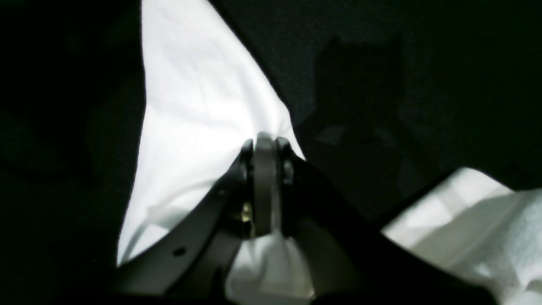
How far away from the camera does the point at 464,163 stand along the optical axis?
0.10 metres

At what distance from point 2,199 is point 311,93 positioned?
178 mm

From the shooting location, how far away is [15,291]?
129 mm

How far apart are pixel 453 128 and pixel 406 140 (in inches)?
0.84

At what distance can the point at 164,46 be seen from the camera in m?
0.12

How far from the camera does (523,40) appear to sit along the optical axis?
3.98 inches

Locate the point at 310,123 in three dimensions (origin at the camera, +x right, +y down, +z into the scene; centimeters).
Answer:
(1.8, -1.4, 11.1)

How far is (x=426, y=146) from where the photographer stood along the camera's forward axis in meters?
0.11

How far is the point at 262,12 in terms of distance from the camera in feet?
0.36

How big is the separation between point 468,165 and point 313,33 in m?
0.09

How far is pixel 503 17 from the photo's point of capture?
0.10 metres

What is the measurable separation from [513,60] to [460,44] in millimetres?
25

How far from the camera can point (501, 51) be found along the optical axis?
0.335 ft

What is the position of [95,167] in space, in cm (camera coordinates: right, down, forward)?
(-9.2, 0.8, 12.1)

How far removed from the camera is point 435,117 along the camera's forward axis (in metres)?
0.11

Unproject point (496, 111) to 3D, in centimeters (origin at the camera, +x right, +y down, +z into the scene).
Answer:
(10.1, -1.9, 10.3)

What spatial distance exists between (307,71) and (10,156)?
6.52 inches

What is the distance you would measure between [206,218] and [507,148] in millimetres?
132
